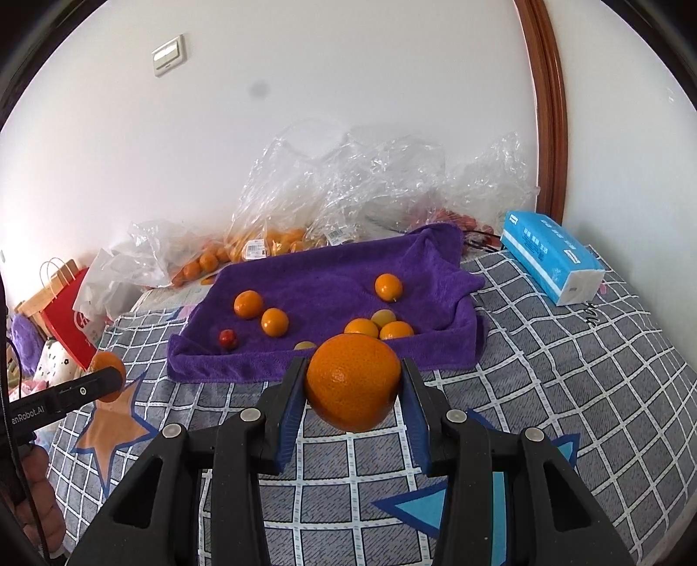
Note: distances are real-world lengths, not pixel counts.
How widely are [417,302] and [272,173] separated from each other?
33.2 centimetres

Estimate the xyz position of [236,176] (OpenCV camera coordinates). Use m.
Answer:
(-0.246, -0.253, 0.484)

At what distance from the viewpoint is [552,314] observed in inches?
9.84

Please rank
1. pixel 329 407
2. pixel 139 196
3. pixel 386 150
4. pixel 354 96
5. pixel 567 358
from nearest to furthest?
pixel 329 407 → pixel 567 358 → pixel 386 150 → pixel 354 96 → pixel 139 196

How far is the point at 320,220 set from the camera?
0.428 metres

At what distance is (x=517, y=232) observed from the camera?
32.3cm

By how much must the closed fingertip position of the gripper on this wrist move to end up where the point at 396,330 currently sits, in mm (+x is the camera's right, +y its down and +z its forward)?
(39, -5, 121)

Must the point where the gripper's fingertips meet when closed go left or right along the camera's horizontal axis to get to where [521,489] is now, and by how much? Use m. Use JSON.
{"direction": "right", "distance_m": 0.044}

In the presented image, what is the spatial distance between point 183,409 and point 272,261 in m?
0.254

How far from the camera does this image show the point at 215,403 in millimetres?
241

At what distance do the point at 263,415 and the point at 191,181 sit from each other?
0.601 metres

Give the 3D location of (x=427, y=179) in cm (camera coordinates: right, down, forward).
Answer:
(10.5, -16.8, 34.8)

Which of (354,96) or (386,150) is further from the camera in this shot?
(354,96)

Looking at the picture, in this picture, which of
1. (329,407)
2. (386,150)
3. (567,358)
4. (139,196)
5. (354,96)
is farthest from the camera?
(139,196)

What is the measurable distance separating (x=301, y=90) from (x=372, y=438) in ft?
1.815

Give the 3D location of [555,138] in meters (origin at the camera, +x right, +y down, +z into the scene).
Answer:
(0.442, -0.347, 0.384)

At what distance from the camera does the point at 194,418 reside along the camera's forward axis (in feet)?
0.728

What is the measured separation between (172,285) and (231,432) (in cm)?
50.8

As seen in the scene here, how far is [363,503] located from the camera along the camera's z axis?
0.486 feet

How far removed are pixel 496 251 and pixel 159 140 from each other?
0.720m

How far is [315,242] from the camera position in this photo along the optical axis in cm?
42.9

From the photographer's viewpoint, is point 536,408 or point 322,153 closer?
point 536,408

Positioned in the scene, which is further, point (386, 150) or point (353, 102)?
point (353, 102)

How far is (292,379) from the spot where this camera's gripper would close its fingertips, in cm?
4.1

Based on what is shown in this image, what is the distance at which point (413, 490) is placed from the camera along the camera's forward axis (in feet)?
0.496

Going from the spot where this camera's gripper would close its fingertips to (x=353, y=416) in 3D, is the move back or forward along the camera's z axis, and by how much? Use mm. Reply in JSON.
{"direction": "back", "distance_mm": 34}

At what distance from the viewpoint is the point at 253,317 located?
13.16 inches
